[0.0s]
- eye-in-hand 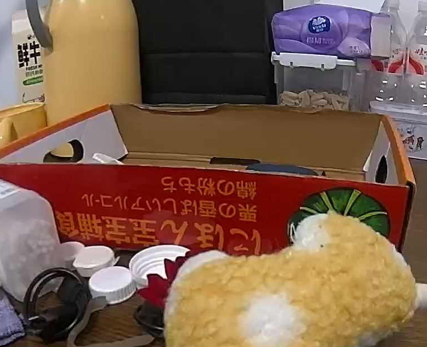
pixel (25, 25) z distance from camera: 61.5 centimetres
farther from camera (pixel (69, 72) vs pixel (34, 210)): Pixel (69, 72)
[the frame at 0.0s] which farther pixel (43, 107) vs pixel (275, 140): Pixel (43, 107)
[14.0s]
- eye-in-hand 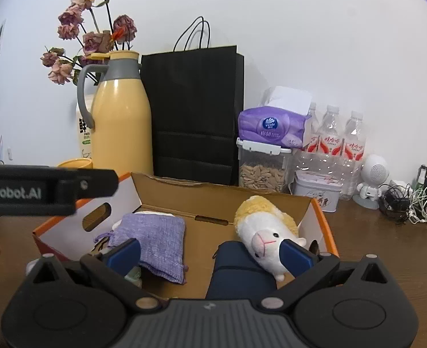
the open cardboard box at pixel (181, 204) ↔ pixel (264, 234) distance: 20.5 centimetres
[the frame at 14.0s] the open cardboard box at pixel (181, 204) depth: 37.2 centimetres
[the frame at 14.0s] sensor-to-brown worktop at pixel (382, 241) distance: 30.2 centimetres
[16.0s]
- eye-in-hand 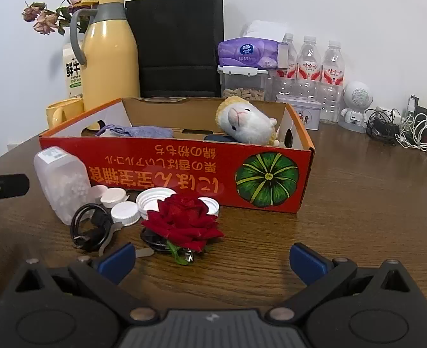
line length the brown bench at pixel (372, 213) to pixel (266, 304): 17.8 centimetres
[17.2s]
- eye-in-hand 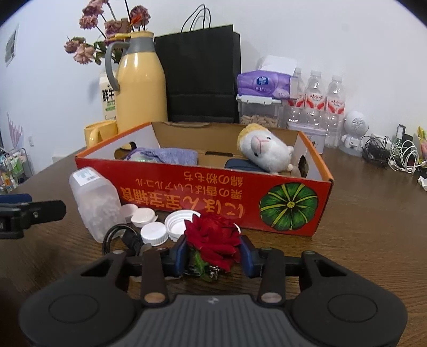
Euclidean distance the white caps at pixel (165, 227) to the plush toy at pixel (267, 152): 15.3 centimetres
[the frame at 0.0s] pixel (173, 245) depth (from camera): 26.8 centimetres
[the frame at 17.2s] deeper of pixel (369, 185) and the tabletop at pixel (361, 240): Pixel (369, 185)
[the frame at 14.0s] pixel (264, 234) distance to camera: 19.7 centimetres
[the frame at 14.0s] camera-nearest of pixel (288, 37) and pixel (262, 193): Pixel (262, 193)
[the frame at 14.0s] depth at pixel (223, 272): 20.2 centimetres
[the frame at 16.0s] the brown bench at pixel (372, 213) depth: 22.9 centimetres
